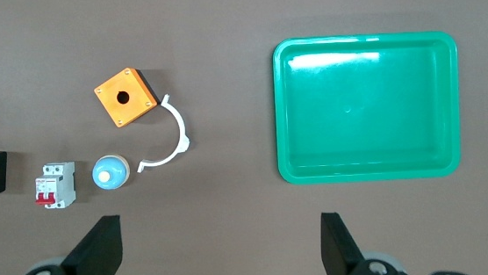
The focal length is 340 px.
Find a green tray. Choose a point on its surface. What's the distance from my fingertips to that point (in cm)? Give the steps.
Where the fingertips would meet: pixel (221, 220), depth ≈ 16.4 cm
Green tray: pixel (363, 104), depth ≈ 63.8 cm
Forward = object depth - fingertip depth = 63.8 - 16.4 = 47.4 cm
Right of the fingertips ≈ 23.7 cm
Down from the fingertips ≈ -4.5 cm
Distance = sqrt(forward^2 + right^2 + down^2) = sqrt(47.4^2 + 23.7^2 + (-4.5)^2) = 53.2 cm
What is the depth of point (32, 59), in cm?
63.7
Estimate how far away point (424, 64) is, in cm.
63.5
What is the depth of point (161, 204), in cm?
64.5
